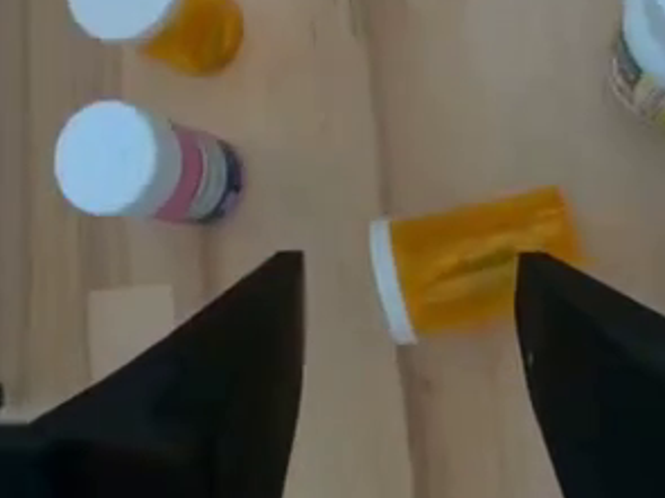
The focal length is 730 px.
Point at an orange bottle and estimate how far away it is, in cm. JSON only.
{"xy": [470, 260], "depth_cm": 25.1}
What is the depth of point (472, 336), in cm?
28.2
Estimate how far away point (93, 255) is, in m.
0.32
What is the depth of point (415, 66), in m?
0.30
